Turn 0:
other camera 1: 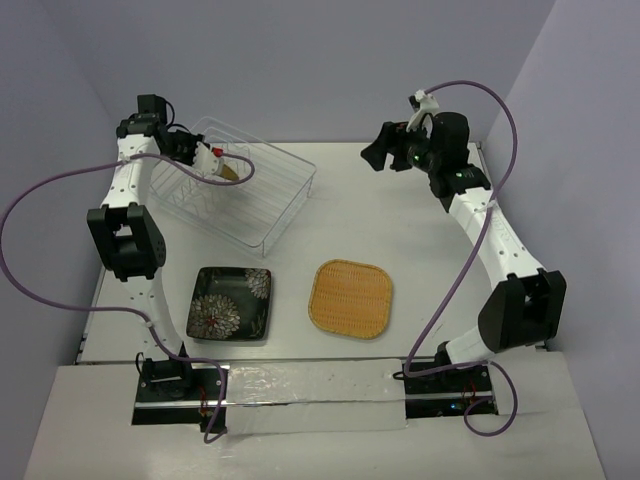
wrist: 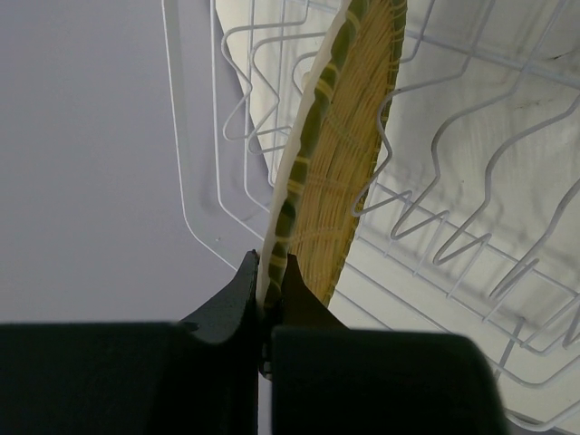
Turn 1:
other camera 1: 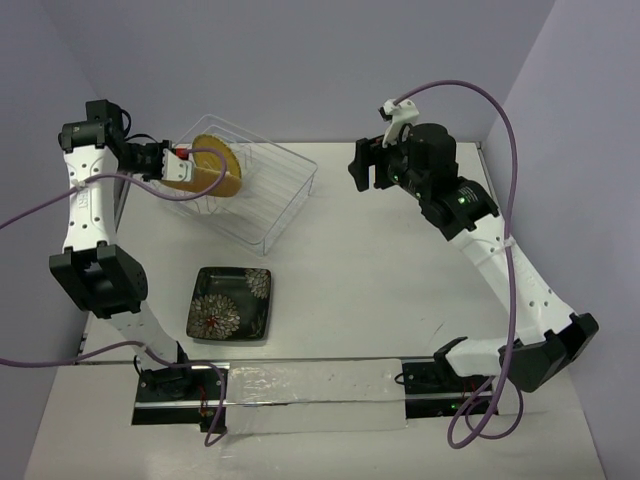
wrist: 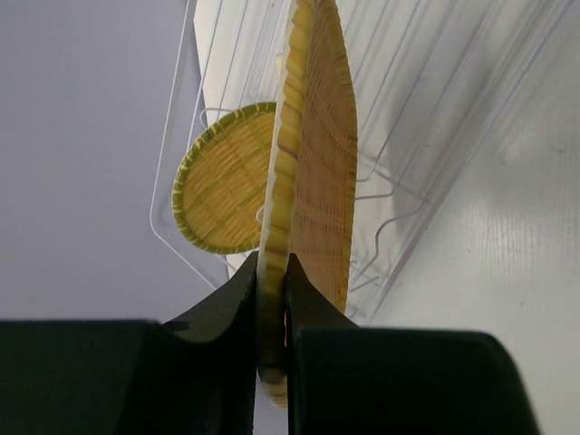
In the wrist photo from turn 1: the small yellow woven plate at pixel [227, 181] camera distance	34.8 cm.
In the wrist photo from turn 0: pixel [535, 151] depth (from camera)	21.1 cm.
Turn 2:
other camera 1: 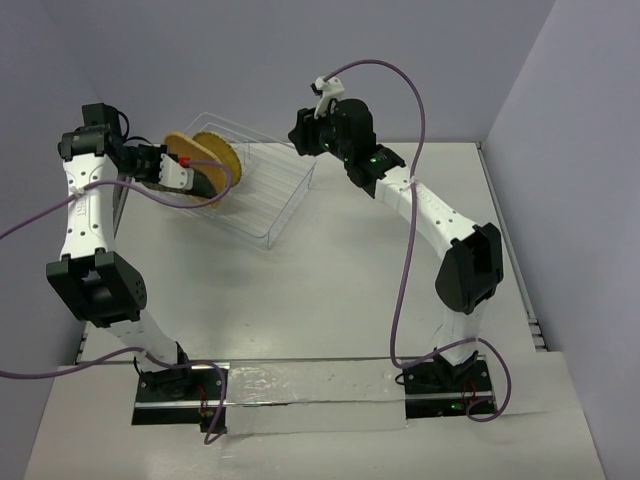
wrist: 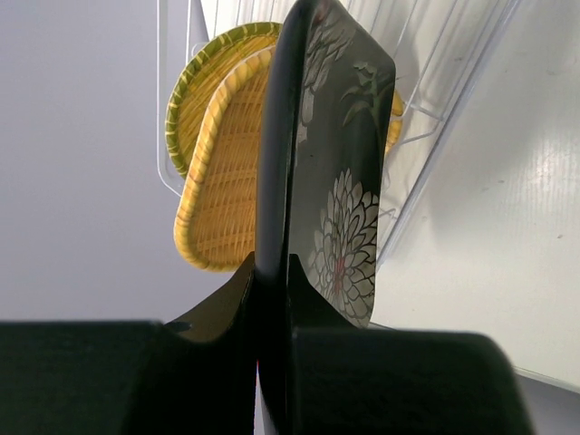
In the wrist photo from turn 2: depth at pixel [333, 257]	18.1 cm.
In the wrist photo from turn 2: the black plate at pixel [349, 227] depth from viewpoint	19.7 cm.
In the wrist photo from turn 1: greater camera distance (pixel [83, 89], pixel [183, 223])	Pixel [83, 89].
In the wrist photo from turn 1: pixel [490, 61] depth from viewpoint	29.9 cm.
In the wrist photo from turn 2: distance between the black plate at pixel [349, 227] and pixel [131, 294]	35.4 cm.
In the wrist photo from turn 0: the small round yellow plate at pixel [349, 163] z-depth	17.9 cm.
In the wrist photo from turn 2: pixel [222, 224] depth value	27.1 cm.
